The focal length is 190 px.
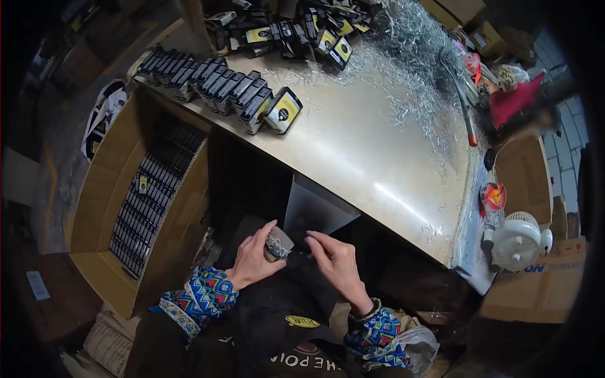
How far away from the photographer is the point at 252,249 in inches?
13.83

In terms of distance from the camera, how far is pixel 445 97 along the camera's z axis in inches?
17.50

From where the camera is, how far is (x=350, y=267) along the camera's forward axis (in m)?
0.29

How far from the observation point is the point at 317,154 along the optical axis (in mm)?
351

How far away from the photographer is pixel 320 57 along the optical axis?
38.0 cm

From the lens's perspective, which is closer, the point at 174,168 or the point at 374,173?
the point at 374,173

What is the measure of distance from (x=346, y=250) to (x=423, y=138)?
1.123ft

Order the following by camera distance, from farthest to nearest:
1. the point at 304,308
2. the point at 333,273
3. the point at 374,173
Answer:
the point at 304,308, the point at 374,173, the point at 333,273

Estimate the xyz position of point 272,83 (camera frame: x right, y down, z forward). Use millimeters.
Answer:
(-58, -229, 361)

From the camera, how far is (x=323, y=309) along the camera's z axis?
0.46 m

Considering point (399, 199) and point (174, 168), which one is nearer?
point (399, 199)

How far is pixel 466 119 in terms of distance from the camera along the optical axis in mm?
333

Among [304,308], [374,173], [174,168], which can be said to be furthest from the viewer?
[174,168]

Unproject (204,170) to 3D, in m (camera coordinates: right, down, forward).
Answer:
(-0.230, -0.052, 0.427)

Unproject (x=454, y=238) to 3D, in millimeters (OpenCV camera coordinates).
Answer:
(407, 121, 378)

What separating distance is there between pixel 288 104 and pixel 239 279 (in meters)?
0.34

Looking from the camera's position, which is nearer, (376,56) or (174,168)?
(376,56)

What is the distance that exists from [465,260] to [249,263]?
1.865 feet

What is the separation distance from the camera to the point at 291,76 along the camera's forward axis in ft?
1.21

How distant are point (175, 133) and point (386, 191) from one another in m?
0.63

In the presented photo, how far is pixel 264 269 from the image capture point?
356 millimetres

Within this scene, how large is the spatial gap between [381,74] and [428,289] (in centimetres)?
92.0

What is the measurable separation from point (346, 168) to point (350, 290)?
220 millimetres
